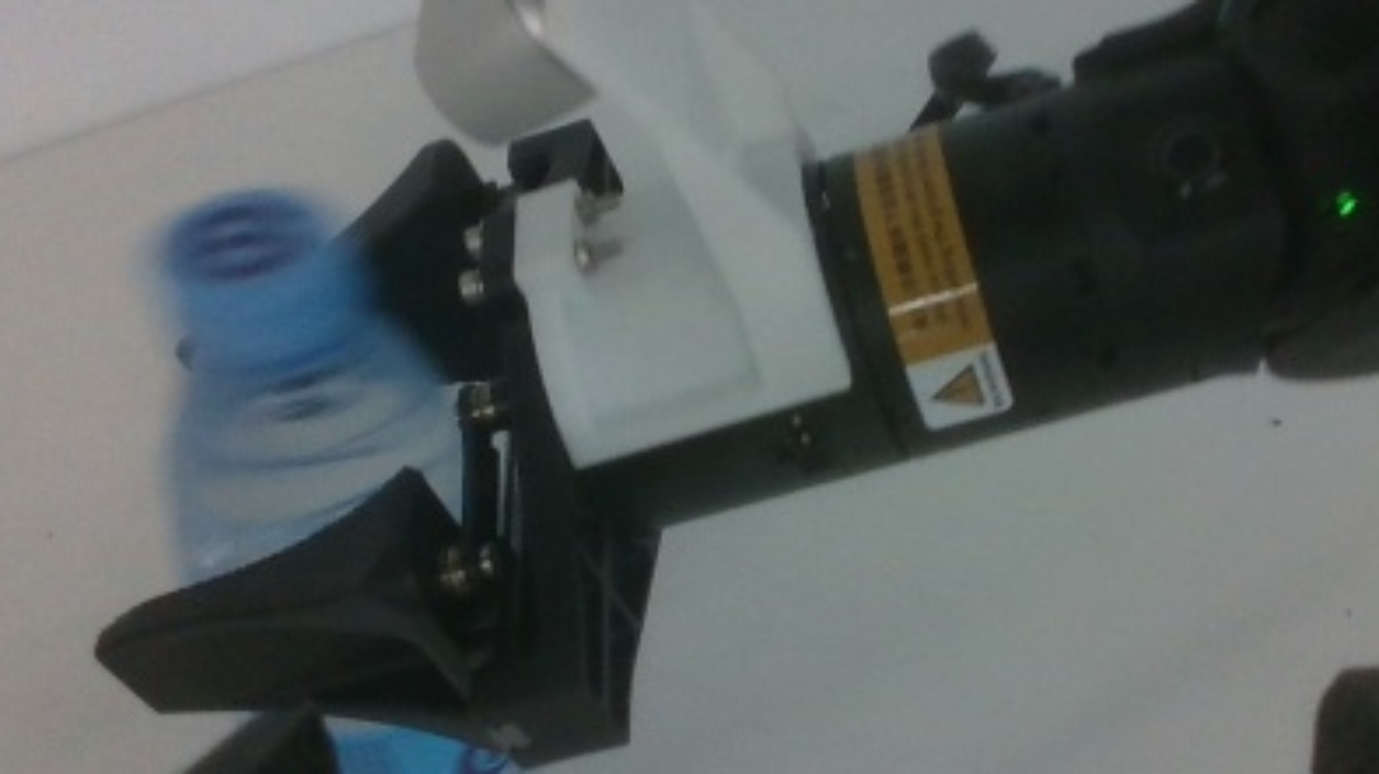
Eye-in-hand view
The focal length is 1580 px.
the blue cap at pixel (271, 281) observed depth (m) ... 0.26
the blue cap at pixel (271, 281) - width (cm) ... 3
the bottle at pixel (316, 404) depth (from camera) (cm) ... 27
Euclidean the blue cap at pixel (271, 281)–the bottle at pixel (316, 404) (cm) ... 2
